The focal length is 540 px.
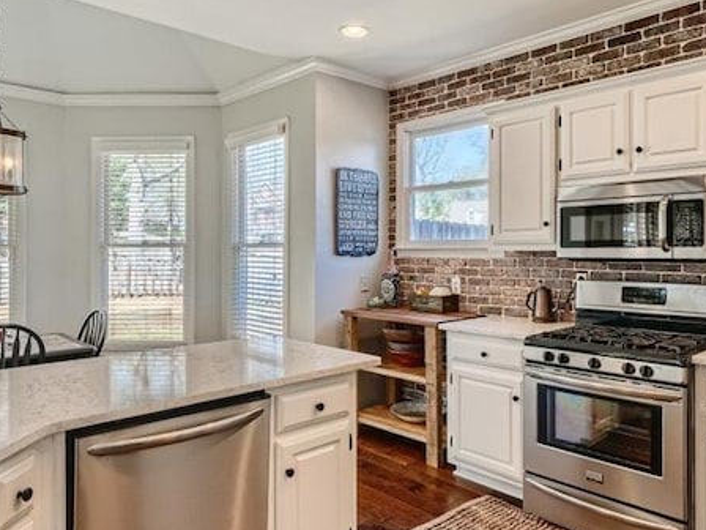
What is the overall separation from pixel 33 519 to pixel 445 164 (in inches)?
134

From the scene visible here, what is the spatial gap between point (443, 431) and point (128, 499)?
224cm

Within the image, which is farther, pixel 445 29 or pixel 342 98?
pixel 342 98

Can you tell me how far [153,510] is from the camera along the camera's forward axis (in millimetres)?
1694

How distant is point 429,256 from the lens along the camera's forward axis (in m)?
4.19

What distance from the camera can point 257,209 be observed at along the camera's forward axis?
4.63 metres

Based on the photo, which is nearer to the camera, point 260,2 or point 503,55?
point 260,2

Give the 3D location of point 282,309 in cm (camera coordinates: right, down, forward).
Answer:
(-54, 35, 430)

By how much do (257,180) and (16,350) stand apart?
2229 millimetres

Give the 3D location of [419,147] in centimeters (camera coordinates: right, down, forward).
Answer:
(54, -93, 432)

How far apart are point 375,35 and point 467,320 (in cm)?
191

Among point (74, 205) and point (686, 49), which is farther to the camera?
point (74, 205)

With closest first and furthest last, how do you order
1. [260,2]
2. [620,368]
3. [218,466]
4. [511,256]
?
[218,466]
[620,368]
[260,2]
[511,256]

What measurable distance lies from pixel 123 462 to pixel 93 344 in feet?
8.99

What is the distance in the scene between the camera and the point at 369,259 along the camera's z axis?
4.34m

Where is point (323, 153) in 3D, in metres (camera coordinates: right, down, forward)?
(-0.21, -0.81, 4.02)

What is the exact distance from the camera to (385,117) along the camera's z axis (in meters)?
4.44

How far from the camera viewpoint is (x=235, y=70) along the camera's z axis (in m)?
4.56

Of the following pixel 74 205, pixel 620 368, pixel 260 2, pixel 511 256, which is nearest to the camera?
pixel 620 368

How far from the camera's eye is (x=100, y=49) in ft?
15.5

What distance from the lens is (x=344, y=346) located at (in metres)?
4.12

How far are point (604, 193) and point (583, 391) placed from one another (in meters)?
1.07

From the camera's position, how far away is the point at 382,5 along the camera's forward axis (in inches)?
120
